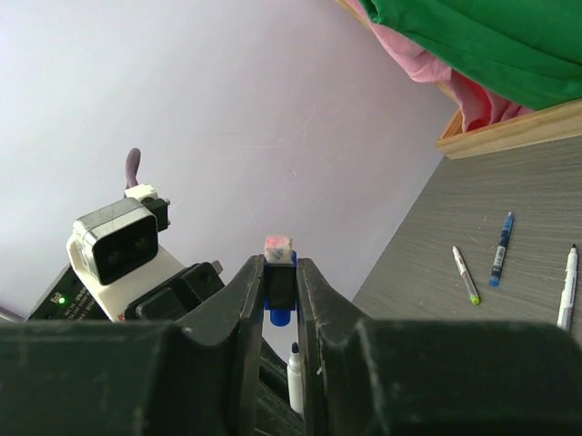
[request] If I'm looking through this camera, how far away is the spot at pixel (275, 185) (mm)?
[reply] 793mm.
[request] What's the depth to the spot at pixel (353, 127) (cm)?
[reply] 81.1cm.
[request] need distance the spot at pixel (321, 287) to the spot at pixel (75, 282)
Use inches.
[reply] 8.8in.
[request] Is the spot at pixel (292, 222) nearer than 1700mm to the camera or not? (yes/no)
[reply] Yes.
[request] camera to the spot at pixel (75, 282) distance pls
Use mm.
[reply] 256mm.
